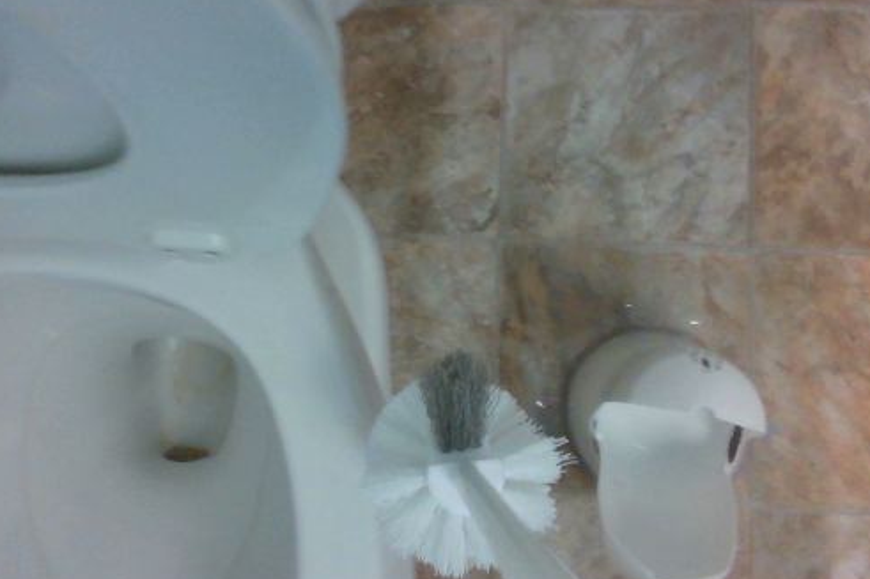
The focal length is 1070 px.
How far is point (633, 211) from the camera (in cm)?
88.8
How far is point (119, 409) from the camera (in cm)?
77.6
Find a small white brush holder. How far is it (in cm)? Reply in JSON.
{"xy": [663, 413], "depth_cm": 74.2}
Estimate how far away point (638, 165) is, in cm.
89.2
